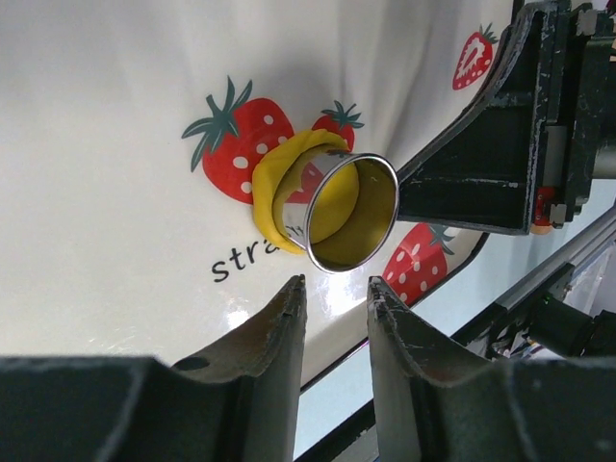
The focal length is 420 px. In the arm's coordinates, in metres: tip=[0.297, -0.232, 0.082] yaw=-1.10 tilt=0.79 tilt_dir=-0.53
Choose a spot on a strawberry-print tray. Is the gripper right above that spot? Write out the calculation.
Strawberry-print tray: at (115, 106)
Where the gripper would land: (240, 220)
Error right in the picture ~ -0.043 m
Error up in the picture ~ 0.058 m
Picture right, in the arm's axes = (cos(yaw), sin(yaw)) = (cos(-1.10), sin(-1.10)) = (0.454, -0.891)
Picture up, in the arm's axes = (-sin(yaw), cos(yaw)) = (0.891, 0.454)
Move = error right * picture right + error up * picture up = -0.043 * (0.454, -0.891) + 0.058 * (0.891, 0.454) = (0.032, 0.065) m
Target = tip + move = (0.297, -0.232) + (0.032, 0.065) = (0.329, -0.167) m
Length of the move = sqrt(0.032**2 + 0.065**2) = 0.072 m
Lined up (within 0.02 m)? 0.072 >= 0.02, so no
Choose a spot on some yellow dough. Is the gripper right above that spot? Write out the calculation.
Yellow dough: at (336, 201)
Where the gripper would land: (240, 220)
Error right in the picture ~ 0.051 m
Error up in the picture ~ -0.003 m
Picture right, in the arm's axes = (cos(yaw), sin(yaw)) = (cos(-1.10), sin(-1.10)) = (0.454, -0.891)
Picture up, in the arm's axes = (-sin(yaw), cos(yaw)) = (0.891, 0.454)
Move = error right * picture right + error up * picture up = 0.051 * (0.454, -0.891) + (-0.003) * (0.891, 0.454) = (0.020, -0.047) m
Target = tip + move = (0.297, -0.232) + (0.020, -0.047) = (0.317, -0.279) m
Length of the move = sqrt(0.020**2 + (-0.047)**2) = 0.051 m
Lined up (within 0.02 m)? 0.051 >= 0.02, so no
